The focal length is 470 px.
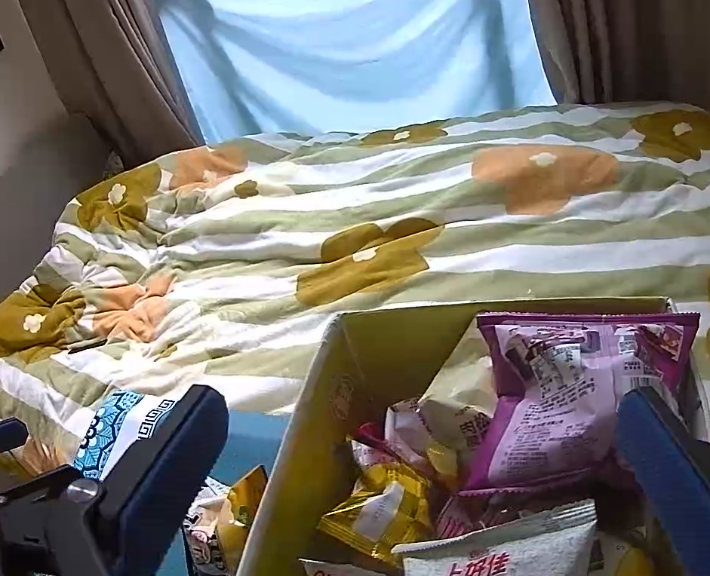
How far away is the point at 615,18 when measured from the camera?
3.055ft

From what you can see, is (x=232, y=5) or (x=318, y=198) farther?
(x=232, y=5)

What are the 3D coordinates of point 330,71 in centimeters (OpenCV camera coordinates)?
(-9.4, -68.4, 136.1)

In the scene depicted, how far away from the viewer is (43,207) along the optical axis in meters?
1.259

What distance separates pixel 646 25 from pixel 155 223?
145.2cm

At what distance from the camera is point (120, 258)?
1116mm

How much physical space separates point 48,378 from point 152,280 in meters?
0.366

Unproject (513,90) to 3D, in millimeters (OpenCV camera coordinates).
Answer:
(478, -609, 1278)

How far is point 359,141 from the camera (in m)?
1.179

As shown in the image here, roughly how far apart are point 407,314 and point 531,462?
5.72 inches

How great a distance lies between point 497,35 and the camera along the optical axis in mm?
1172

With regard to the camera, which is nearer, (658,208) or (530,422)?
(530,422)

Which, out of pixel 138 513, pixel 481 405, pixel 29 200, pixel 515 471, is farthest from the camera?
pixel 29 200

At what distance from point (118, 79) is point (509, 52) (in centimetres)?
127.3

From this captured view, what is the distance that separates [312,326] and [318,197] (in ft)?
1.206

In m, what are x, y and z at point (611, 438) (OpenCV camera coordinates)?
(0.119, 0.074, 0.188)

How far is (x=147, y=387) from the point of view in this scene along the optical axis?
80.0 centimetres

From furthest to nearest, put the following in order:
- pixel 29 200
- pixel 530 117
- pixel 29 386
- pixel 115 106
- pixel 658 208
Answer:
pixel 115 106, pixel 29 200, pixel 530 117, pixel 29 386, pixel 658 208

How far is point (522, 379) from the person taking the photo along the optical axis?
251 millimetres

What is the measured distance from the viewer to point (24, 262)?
115.8 cm

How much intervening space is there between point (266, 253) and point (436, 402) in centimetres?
75.3

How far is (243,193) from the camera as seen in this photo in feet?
3.721

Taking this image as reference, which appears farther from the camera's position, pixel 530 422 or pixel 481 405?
pixel 481 405
